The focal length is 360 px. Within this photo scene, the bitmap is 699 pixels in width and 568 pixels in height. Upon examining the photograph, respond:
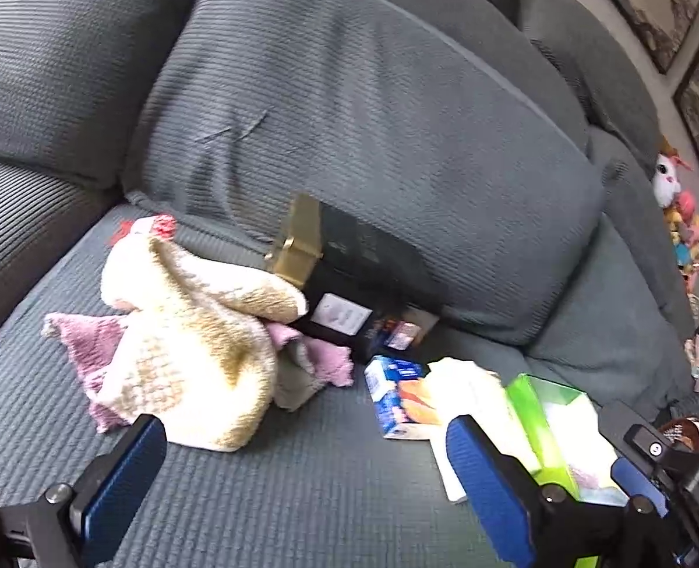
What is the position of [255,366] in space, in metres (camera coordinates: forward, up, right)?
(0.217, -0.052, -0.059)

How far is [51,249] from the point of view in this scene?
257 millimetres

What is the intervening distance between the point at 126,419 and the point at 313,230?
7.98 inches

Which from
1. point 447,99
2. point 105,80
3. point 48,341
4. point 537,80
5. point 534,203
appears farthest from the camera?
point 537,80

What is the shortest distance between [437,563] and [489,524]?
7.63 inches

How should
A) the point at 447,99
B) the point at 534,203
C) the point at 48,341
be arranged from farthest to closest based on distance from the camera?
the point at 534,203
the point at 447,99
the point at 48,341

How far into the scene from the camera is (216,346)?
0.650 ft

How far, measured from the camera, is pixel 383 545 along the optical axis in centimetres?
19.9

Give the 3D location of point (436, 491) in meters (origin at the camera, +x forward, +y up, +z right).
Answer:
(0.259, -0.171, 0.078)

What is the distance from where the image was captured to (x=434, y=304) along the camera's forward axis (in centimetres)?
31.3

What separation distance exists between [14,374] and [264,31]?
38.8cm

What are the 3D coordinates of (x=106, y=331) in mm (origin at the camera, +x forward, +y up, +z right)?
(201, -29, -164)

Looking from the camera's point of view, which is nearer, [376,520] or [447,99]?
[376,520]

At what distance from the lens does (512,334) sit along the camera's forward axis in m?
0.551

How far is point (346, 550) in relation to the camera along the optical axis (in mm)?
185

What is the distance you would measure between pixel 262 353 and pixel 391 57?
1.124 feet

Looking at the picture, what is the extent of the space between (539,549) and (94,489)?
102mm

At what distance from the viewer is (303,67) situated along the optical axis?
0.331 metres

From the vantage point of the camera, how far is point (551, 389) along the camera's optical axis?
0.386m

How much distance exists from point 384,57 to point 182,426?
15.81 inches

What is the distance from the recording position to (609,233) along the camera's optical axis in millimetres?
595

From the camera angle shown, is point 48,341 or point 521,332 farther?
point 521,332
